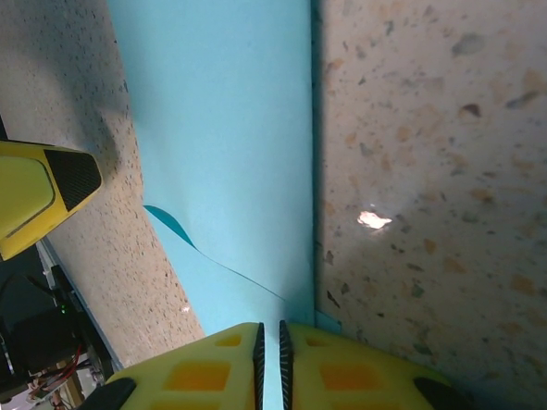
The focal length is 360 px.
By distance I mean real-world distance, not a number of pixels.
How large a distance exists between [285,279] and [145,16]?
0.289 feet

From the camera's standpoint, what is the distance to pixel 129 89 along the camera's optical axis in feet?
0.440

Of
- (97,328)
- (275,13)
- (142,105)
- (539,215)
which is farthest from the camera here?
(97,328)

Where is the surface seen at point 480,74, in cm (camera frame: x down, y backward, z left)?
(-1.7, -4.6, -2.7)

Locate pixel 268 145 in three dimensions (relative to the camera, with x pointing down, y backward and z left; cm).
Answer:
(-1.3, -8.2, 0.1)

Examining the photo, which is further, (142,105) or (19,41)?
(19,41)

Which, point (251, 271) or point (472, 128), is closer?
point (472, 128)

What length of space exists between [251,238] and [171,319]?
0.098m

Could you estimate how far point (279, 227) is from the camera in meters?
0.087

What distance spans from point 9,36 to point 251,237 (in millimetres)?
326

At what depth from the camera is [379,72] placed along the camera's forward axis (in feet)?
0.187

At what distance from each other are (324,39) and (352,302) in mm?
52

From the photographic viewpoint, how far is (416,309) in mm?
64

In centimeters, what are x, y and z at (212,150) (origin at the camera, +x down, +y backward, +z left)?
(-1.5, -10.1, 1.7)

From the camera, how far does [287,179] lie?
0.262 ft

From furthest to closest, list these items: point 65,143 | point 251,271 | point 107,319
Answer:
point 107,319 → point 65,143 → point 251,271

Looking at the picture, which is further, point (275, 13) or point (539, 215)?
point (275, 13)

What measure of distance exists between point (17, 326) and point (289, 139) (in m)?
0.460

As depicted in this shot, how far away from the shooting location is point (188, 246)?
0.132 m

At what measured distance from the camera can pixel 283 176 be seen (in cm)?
8.1

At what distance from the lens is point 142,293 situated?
0.200 metres

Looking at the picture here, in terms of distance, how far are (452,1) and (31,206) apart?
0.407 feet

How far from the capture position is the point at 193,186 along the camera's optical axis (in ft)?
0.378
